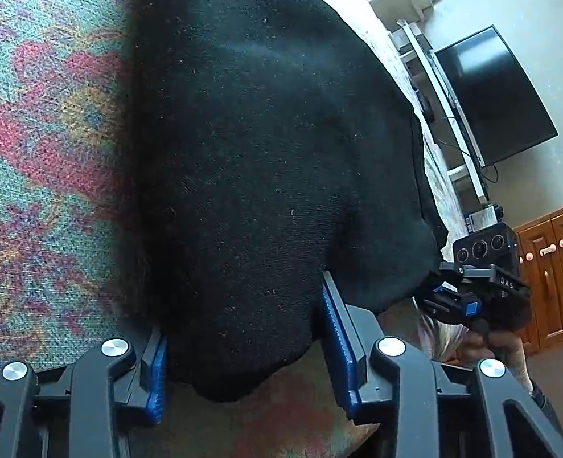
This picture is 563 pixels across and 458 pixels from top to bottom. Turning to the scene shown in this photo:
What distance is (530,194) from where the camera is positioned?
5.529 feet

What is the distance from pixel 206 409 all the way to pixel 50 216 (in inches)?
3.29

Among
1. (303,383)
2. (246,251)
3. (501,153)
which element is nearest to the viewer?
(246,251)

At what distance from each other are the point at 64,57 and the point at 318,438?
20.4 centimetres

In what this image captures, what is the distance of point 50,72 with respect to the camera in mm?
89

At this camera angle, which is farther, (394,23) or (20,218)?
(394,23)

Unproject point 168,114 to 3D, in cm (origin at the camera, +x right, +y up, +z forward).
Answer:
(-3.1, 3.2, 9.0)

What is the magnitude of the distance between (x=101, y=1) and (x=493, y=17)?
2.746 m

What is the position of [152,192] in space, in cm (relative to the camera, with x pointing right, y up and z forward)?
(-3.6, 1.0, 9.1)

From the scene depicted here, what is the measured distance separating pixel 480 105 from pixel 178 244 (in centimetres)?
212.0

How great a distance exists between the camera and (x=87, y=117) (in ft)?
0.323

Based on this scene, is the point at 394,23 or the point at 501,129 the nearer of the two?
the point at 501,129

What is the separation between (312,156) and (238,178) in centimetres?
3.5

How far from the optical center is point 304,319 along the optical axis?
0.100m

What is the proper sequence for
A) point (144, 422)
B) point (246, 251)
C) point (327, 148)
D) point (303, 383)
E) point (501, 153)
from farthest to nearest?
point (501, 153)
point (303, 383)
point (327, 148)
point (246, 251)
point (144, 422)

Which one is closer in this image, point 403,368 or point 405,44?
point 403,368

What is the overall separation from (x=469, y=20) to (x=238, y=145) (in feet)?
9.022

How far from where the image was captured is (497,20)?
1.803 meters

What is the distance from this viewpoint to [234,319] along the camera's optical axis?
0.283 ft

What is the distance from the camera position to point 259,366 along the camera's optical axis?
3.42 inches

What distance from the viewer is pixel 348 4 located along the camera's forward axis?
638 millimetres

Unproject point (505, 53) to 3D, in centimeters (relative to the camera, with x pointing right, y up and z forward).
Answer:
(140.4, 100.9, 159.7)

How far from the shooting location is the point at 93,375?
64 millimetres
